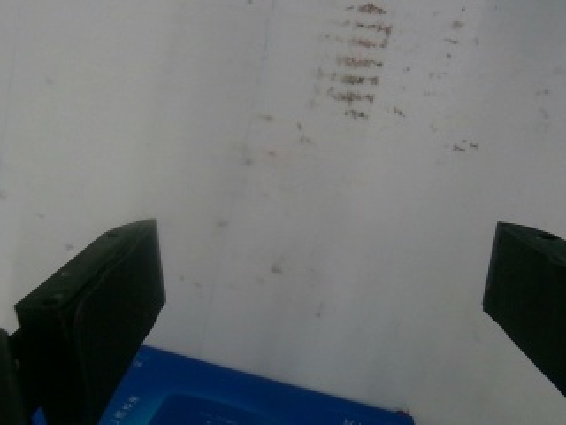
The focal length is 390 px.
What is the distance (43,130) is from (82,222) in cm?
7.2

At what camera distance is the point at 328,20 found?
246 mm

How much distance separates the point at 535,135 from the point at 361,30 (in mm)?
127

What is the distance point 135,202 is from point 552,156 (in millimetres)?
278

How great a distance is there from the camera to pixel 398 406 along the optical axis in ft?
0.87

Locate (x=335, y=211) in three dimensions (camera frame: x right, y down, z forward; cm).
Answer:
(3.5, -0.1, 25.7)

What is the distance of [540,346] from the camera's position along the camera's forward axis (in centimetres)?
7.5

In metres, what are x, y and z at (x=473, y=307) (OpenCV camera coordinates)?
(0.126, 0.063, 0.253)

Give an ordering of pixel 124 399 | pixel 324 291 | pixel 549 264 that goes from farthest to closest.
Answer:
pixel 324 291, pixel 124 399, pixel 549 264

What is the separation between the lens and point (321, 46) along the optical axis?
248 millimetres

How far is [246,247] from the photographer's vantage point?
267mm

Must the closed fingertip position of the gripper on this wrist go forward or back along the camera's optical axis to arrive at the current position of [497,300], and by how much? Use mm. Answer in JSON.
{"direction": "back", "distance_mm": 26}

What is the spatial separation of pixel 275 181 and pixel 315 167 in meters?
0.03

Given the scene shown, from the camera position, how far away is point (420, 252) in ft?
0.83

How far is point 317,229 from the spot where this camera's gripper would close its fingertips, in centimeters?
14.7

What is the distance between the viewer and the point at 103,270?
0.237 feet

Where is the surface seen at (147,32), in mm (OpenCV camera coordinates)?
(-92, -122, 260)

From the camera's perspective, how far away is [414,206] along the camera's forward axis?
0.25 metres

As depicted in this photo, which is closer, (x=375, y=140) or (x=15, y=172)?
(x=375, y=140)

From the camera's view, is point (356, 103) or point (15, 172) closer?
point (356, 103)

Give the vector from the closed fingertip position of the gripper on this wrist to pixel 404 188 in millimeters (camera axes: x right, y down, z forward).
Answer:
(69, -23, 137)

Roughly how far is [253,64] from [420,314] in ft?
0.66

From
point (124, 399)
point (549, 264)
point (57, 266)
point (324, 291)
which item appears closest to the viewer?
point (549, 264)

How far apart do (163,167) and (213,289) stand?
0.304 ft

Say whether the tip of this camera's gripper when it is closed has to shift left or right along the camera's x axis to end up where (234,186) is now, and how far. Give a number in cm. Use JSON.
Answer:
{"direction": "left", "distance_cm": 4.3}

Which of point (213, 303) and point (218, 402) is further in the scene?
point (213, 303)

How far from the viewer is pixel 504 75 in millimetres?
237
